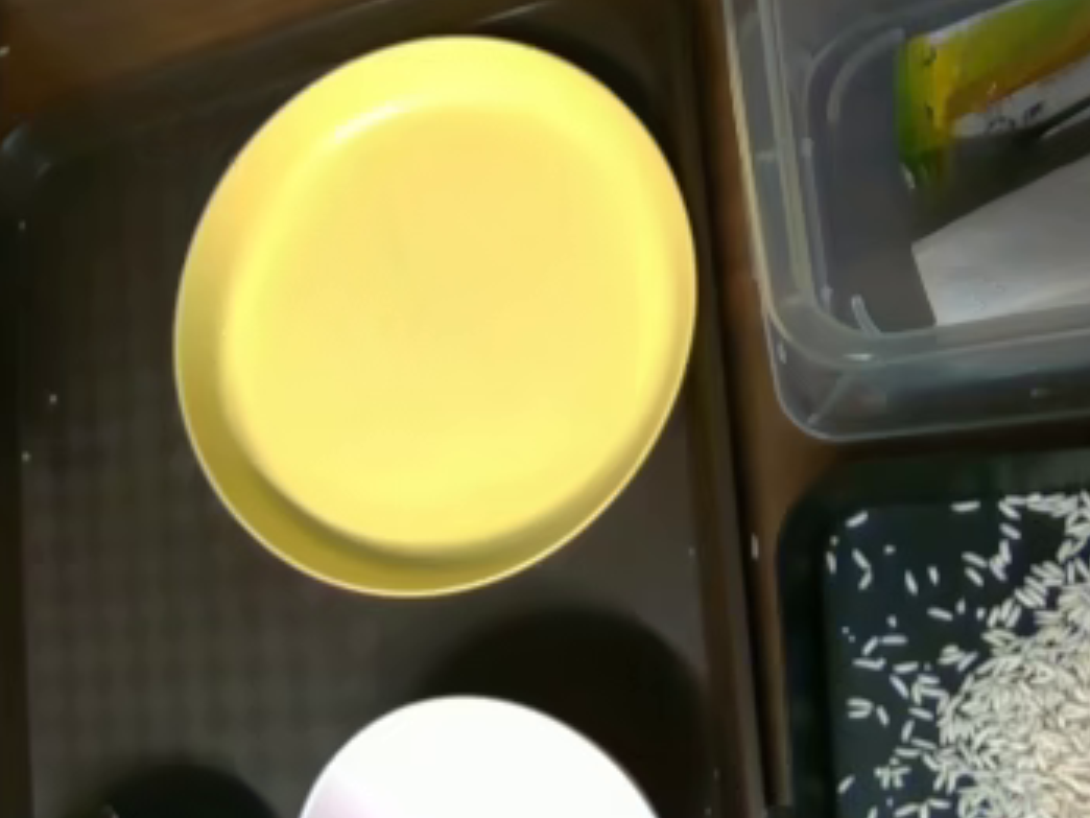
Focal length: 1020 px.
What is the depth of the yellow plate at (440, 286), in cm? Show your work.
Actual size ≈ 18.5 cm
Opposite edges: (435, 39), (435, 590)
Size in pixels = 590 - 39 = 551 px
Distance from the camera = focal length × actual size / size in pixels = 1020 × 18.5 / 551 = 34.2 cm
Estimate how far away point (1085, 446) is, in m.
0.274
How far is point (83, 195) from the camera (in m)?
0.419
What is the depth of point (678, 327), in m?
0.305
